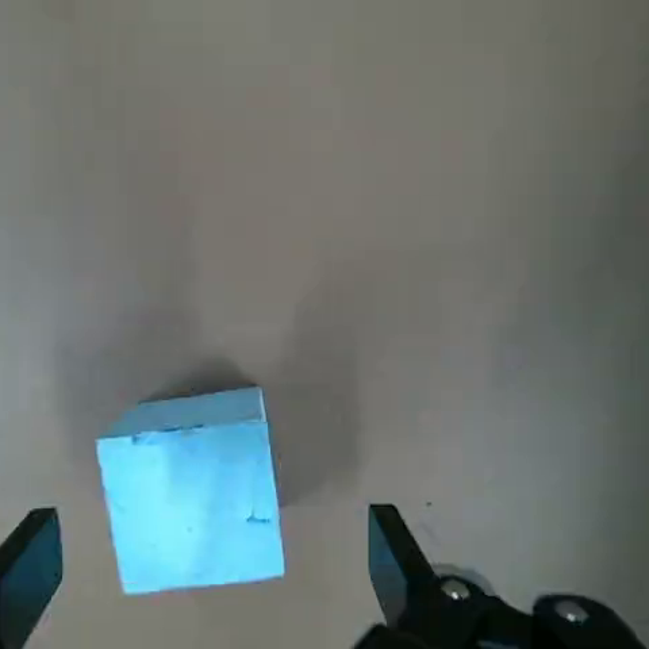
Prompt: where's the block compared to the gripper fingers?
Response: it's sitting between the two fingers, a bit ahead of their tips.

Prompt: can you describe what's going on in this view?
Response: a light blue block with a few dark scuffs sits on a plain greyish-beige surface, casting soft shadows. two black gripper fingers poke in from the bottom left and bottom right. the rest of the surface is mostly empty.

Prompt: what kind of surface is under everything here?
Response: it's a plain, smooth, greyish-beige surface.

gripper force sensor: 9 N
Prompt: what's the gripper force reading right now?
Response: 9 N

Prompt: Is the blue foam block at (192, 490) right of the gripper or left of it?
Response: Left for the blue foam block at (192, 490).

